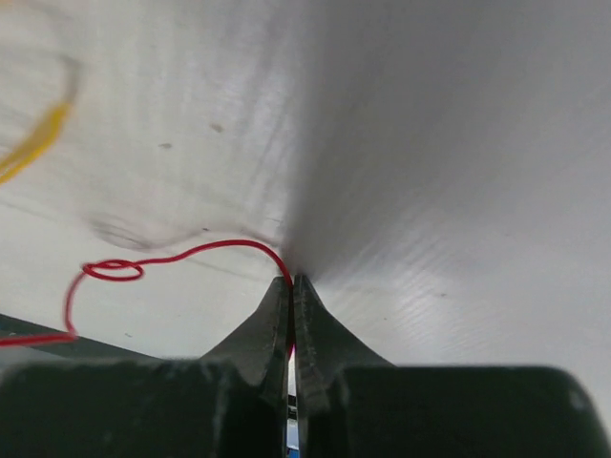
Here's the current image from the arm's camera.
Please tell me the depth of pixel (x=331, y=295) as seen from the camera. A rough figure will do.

around 16 cm

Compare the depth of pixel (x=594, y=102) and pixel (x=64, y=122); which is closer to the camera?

pixel (x=594, y=102)

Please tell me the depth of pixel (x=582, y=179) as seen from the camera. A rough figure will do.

around 9 cm

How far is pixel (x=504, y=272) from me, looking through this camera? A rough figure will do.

around 12 cm

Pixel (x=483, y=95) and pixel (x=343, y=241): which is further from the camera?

pixel (x=343, y=241)

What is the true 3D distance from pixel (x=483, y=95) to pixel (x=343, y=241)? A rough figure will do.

around 6 cm

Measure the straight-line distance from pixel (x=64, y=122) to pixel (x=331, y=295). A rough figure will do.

around 10 cm

